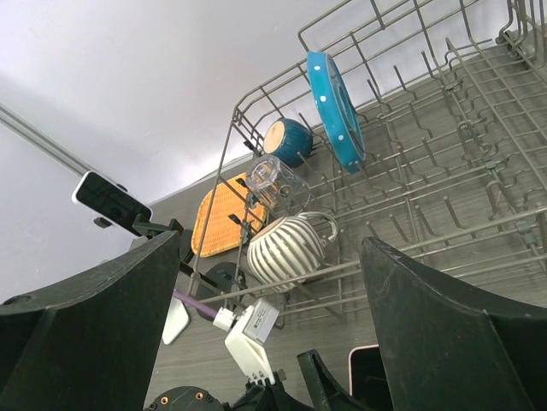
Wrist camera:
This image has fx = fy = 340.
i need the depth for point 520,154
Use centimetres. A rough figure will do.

43 centimetres

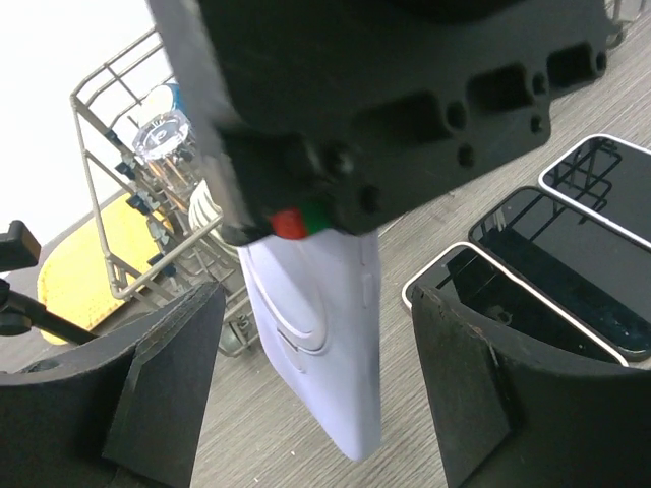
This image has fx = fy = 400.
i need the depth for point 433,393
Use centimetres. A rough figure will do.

12 centimetres

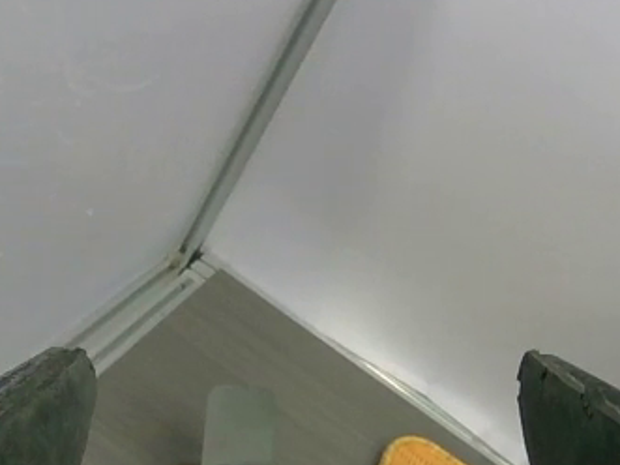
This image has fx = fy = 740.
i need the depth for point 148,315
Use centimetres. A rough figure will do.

85 centimetres

